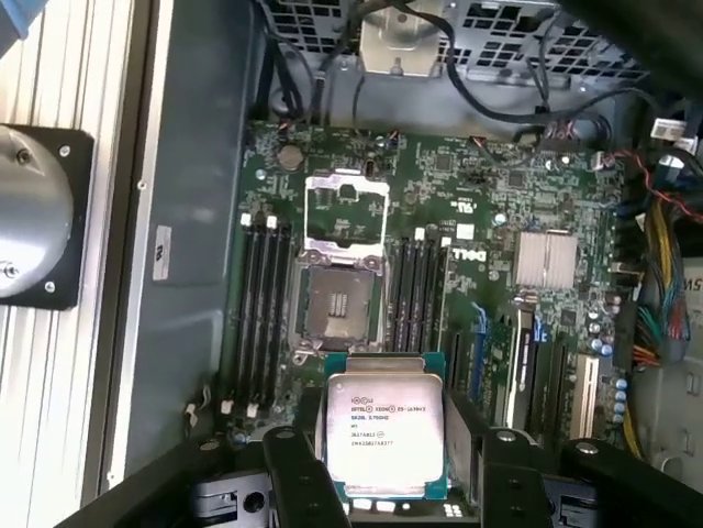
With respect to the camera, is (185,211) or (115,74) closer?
(185,211)

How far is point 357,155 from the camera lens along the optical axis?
0.349 meters

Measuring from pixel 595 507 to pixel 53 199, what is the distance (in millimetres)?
414

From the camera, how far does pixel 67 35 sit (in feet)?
1.265

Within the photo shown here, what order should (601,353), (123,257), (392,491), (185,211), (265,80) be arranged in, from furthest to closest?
1. (265,80)
2. (601,353)
3. (185,211)
4. (123,257)
5. (392,491)

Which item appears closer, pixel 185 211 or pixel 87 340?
pixel 185 211

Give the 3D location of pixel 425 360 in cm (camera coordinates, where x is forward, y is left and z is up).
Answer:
(16.8, -2.8, -3.5)

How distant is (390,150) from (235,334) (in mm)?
194

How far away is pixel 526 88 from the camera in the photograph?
360mm

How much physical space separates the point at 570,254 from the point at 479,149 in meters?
0.108

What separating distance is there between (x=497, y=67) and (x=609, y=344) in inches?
9.38

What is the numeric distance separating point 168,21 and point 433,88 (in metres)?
0.225

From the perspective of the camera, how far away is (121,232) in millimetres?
203

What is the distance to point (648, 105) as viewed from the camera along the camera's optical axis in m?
0.328

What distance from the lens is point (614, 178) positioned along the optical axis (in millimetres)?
341

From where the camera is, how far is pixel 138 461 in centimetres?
23.9

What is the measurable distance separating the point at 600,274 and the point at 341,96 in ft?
0.841

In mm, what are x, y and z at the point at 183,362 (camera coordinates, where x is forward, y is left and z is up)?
(292, 114, -63)

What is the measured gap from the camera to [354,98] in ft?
1.197

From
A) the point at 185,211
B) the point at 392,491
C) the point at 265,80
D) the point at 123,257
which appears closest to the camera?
the point at 392,491

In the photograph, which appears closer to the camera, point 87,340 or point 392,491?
point 392,491

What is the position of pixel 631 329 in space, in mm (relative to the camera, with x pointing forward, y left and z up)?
(321, -208, -45)

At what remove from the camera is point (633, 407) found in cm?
33.4
